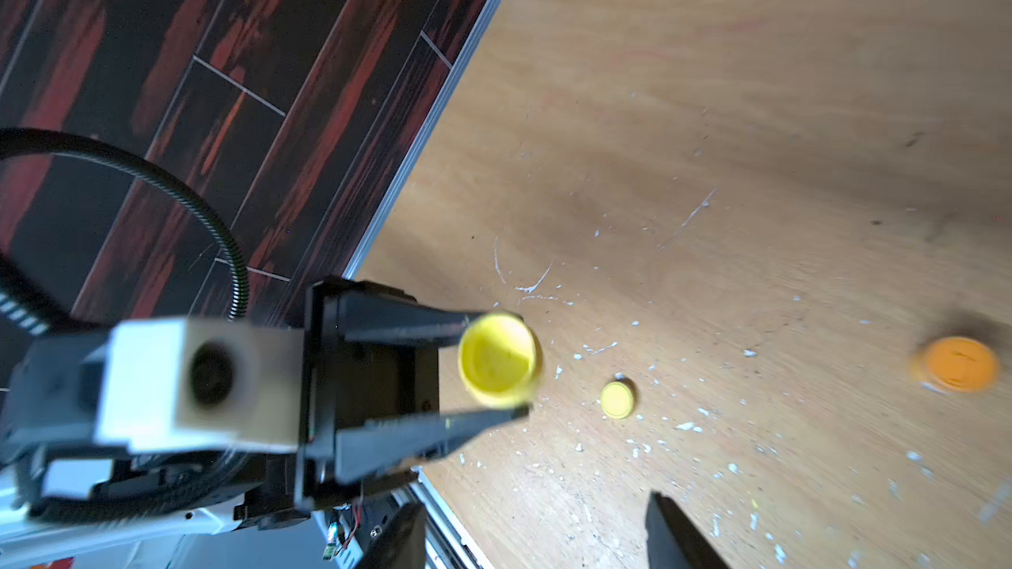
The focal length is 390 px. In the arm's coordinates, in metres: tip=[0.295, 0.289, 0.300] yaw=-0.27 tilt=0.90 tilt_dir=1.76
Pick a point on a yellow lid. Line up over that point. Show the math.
Yellow lid: pixel (958, 359)
Spot straight below the gripper: (692, 461)
Gap right in the picture ≈ 0.171 m
Gap up in the picture ≈ 0.064 m
Picture right, in the arm's axes = (cos(yaw), sin(yaw)) = (cos(-0.27), sin(-0.27)) = (0.964, -0.267)
Picture up, in the arm's axes = (-sin(yaw), cos(yaw)) = (0.267, 0.964)
Move = gap right × picture right + gap up × picture up = 0.171 × (0.964, -0.267) + 0.064 × (0.267, 0.964) = (0.182, 0.016) m
Target = tip + move = (0.295, 0.289) + (0.182, 0.016) = (0.477, 0.305) m
Distance to move = √(0.182² + 0.016²) = 0.183 m
Lined up before moving (within 0.02 m)? 0.183 ≥ 0.02, so no
